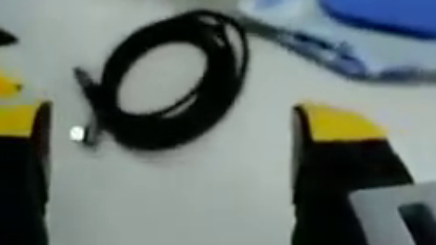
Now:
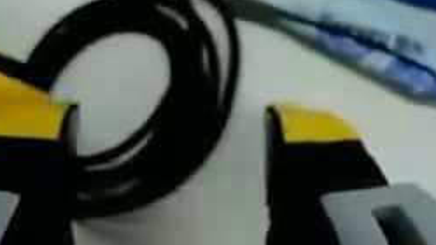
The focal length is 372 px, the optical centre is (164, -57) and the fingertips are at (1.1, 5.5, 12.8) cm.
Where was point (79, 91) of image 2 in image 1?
[142, 78]
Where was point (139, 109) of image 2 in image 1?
[183, 86]
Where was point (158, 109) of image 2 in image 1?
[196, 86]
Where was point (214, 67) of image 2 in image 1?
[232, 60]
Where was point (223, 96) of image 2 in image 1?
[237, 76]
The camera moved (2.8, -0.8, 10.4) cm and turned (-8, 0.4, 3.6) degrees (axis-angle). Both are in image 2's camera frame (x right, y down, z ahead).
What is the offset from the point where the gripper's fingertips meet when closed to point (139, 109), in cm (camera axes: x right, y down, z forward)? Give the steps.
Same point in image 1: (183, 86)
Lens distortion: large, but it mostly cancels out here
With the camera's turn undone = (183, 86) rotated by (8, -0.4, -3.6) degrees = (187, 28)
Shift in y = 28 - 109 = -81 px
Pixels from centre = 28 - (-57) = 85 px
Depth = (focal length × move down - pixels from centre × move ahead) / shift = (372 × (-0.8) - 85 × 10.4) / (-81) = (-297.6 - 884) / (-81) = -1181.6 / (-81) = 14.6 cm
Right of the camera ≈ -1.1 cm
Down from the camera ≈ 7.0 cm
Offset = (right, down, depth) - fingertips = (-1.1, 7.0, 14.6) - (1.1, 5.5, 12.8) = (-2.2, 1.5, 1.8) cm
Between the fingers? no
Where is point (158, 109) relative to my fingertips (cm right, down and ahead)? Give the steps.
Same point in image 1: (196, 86)
Lens distortion: large, but it mostly cancels out here
With the camera's turn undone = (196, 86) rotated by (8, -0.4, -3.6) degrees = (199, 27)
Shift in y = 27 - 109 = -82 px
Pixels from centre = 27 - (-57) = 84 px
Depth = (focal length × move down - pixels from centre × move ahead) / shift = (372 × (-0.8) - 84 × 10.4) / (-82) = (-297.6 - 873.6) / (-82) = -1171.2 / (-82) = 14.3 cm
Right of the camera ≈ -0.3 cm
Down from the camera ≈ 6.8 cm
Offset = (right, down, depth) - fingertips = (-0.3, 6.8, 14.3) - (1.1, 5.5, 12.8) = (-1.4, 1.3, 1.5) cm
Between the fingers? no
